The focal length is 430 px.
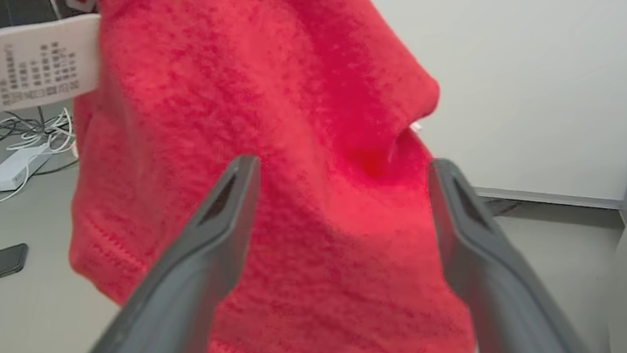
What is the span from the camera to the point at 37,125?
144.3 cm

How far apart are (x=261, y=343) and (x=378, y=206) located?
55 millimetres

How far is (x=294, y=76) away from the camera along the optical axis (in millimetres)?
122

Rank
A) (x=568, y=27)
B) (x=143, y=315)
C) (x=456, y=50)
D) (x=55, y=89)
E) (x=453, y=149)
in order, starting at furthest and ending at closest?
(x=453, y=149) > (x=456, y=50) > (x=568, y=27) > (x=55, y=89) > (x=143, y=315)

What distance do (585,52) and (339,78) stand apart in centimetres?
62.5

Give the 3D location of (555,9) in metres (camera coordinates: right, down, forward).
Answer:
(0.346, -0.240, 0.566)

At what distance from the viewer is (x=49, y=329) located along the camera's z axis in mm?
748

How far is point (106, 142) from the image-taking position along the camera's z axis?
5.23 inches

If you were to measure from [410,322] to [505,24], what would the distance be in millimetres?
604

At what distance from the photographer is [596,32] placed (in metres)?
0.564

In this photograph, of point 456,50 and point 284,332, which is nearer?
point 284,332

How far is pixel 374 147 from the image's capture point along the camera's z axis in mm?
128

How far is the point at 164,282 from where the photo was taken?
7.2 centimetres

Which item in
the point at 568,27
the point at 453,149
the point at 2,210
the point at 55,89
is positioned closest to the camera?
the point at 55,89

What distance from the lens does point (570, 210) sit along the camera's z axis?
80.8 cm

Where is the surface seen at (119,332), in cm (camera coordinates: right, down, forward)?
(-2.8, 2.3, 6.5)

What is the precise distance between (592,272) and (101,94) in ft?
2.593

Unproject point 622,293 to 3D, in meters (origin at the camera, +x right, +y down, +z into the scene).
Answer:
(0.330, 0.127, 0.432)

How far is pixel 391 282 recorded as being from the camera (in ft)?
0.405

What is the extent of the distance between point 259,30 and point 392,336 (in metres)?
0.097

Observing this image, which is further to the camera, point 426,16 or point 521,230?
point 521,230

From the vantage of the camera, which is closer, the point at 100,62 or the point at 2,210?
the point at 100,62

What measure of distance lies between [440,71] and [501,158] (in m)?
0.196
